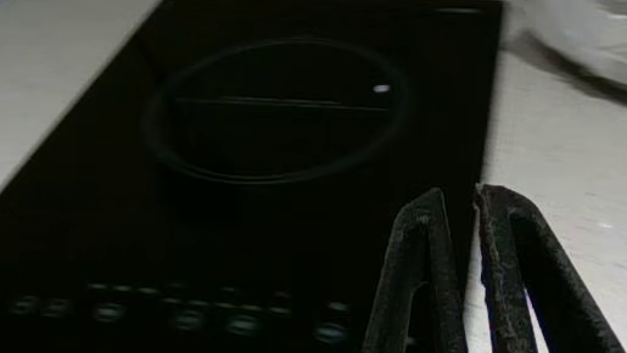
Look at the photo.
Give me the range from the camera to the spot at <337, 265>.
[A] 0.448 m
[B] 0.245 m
A
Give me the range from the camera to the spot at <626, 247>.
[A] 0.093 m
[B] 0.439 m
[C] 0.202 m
B
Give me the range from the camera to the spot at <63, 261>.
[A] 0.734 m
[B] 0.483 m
B
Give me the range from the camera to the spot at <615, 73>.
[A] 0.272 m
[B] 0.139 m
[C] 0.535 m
C
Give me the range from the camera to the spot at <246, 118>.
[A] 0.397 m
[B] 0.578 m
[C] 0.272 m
B
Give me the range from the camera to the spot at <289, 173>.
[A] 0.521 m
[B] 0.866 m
A
